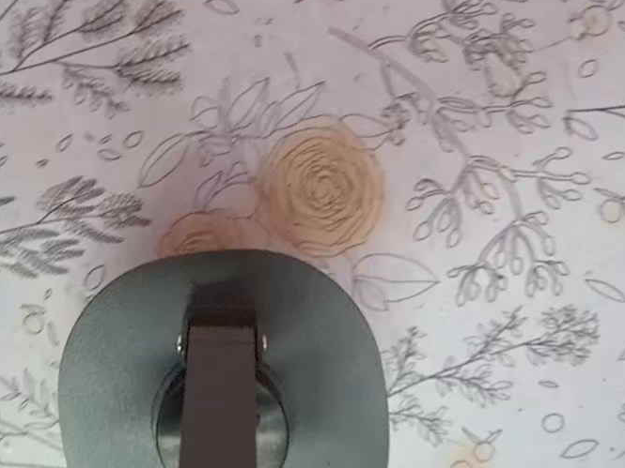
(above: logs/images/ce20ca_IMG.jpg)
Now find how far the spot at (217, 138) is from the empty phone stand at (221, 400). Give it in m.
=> 0.086 m.
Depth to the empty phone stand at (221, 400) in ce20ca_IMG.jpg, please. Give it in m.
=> 0.131 m.
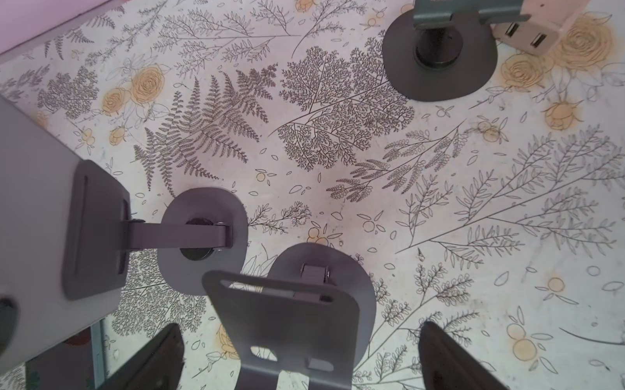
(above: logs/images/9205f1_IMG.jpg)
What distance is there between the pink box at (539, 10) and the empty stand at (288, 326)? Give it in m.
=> 0.240 m.
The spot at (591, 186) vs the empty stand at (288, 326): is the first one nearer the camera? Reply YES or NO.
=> NO.
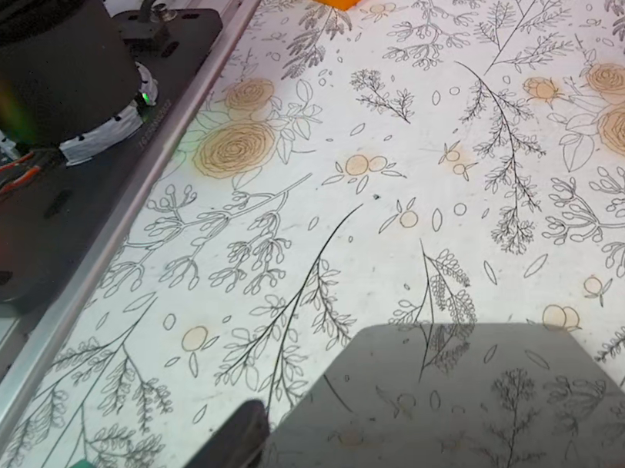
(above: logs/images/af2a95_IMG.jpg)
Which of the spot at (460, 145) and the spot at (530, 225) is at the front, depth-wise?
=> The spot at (530, 225).
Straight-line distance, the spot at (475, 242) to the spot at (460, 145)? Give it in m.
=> 0.055 m.
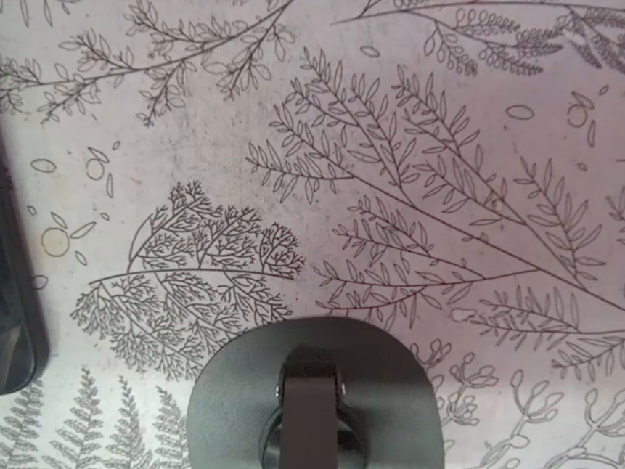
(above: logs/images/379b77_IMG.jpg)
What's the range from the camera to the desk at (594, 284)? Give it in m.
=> 0.151 m.
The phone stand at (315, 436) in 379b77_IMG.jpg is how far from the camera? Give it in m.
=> 0.126 m.
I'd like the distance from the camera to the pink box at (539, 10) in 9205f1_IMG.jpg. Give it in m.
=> 0.178 m.
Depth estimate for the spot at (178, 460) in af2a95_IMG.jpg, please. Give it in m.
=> 0.197 m.
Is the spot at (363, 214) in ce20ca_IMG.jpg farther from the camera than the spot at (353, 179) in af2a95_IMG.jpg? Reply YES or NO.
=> NO.
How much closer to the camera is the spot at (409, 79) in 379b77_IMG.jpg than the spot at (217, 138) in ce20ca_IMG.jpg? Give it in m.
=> 0.044 m.
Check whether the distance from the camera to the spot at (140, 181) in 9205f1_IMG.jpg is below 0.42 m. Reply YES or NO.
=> YES.
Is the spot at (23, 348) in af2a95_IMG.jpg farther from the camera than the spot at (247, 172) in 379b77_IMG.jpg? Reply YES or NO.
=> YES.
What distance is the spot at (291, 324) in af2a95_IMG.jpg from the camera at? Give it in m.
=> 0.213 m.
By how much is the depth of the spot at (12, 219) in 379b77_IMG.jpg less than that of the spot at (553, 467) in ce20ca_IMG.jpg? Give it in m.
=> 0.068 m.
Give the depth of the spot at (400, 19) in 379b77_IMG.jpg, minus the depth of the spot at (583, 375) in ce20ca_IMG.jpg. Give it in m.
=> -0.071 m.
